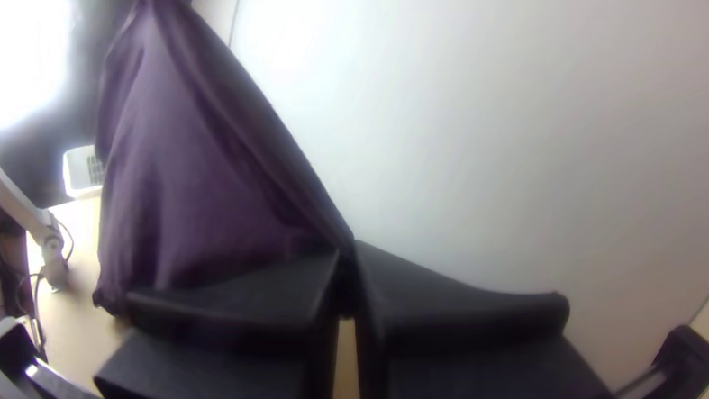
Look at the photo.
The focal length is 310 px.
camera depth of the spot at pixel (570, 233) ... 0.56 meters
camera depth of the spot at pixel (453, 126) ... 0.67 meters
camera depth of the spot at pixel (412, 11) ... 0.64 meters
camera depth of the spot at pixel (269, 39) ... 0.96 meters
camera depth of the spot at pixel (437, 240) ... 0.76 meters
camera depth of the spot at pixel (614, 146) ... 0.46 meters
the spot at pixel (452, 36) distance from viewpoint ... 0.61 meters
